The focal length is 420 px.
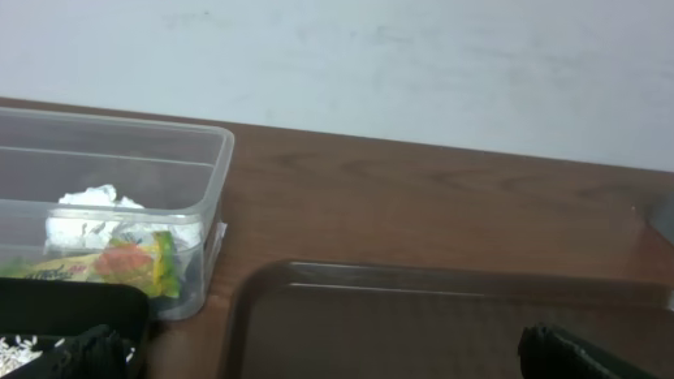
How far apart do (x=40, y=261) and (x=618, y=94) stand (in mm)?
689

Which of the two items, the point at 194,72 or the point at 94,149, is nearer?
the point at 94,149

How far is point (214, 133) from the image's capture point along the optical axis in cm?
34.2

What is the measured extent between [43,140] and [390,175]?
365 mm

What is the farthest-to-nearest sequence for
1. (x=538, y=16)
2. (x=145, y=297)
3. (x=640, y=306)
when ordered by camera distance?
(x=538, y=16) → (x=640, y=306) → (x=145, y=297)

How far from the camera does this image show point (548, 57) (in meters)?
0.570

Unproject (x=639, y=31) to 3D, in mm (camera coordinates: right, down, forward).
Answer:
(388, -202, 556)

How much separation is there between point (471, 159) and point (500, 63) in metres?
0.133

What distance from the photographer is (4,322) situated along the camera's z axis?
0.854 ft

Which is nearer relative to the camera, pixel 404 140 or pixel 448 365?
pixel 448 365

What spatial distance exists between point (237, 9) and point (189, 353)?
1.408 ft

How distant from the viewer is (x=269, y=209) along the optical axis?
1.419ft

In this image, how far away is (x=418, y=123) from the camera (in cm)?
61.2

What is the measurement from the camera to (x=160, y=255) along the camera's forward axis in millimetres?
265

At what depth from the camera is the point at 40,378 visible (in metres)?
0.068

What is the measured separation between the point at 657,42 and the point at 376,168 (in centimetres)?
40.1

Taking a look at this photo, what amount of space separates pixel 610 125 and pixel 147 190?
619 millimetres

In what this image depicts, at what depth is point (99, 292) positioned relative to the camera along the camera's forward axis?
257 mm

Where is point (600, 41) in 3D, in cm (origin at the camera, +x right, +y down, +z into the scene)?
(34.2, -19.3, 56.1)

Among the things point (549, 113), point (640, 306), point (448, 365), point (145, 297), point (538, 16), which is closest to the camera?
point (145, 297)

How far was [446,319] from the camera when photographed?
0.330 metres

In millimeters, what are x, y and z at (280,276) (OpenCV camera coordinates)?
(-46, 70, 339)

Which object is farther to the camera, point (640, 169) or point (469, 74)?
point (640, 169)
